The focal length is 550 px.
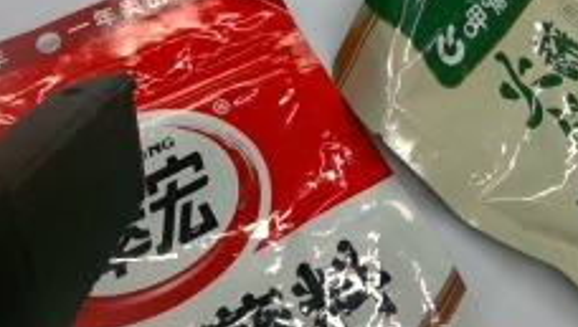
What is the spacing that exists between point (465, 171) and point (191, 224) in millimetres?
88

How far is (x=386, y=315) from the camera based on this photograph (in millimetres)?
157

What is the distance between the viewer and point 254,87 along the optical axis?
7.39 inches

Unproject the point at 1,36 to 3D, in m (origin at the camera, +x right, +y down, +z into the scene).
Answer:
(-0.103, -0.046, 0.202)

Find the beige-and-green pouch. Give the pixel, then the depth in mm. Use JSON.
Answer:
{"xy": [556, 79], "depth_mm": 185}

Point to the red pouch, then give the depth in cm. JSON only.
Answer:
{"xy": [211, 244], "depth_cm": 17.0}

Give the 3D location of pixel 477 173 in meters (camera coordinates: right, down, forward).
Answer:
(0.062, 0.003, 0.177)

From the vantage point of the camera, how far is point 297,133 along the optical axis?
18.4cm

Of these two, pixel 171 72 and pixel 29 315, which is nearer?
pixel 29 315

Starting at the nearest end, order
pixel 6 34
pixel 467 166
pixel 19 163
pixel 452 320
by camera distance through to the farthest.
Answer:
pixel 19 163 < pixel 452 320 < pixel 467 166 < pixel 6 34

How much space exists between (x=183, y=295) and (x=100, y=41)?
88 millimetres

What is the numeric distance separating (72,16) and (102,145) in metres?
0.117

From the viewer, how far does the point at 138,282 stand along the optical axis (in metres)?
0.166

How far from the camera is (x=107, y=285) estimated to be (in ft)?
0.543

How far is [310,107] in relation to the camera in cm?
18.7

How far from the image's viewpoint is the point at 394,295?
0.160 metres

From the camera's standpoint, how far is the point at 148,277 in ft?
0.546

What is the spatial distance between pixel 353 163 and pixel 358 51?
1.48 inches

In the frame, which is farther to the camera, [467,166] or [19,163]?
[467,166]
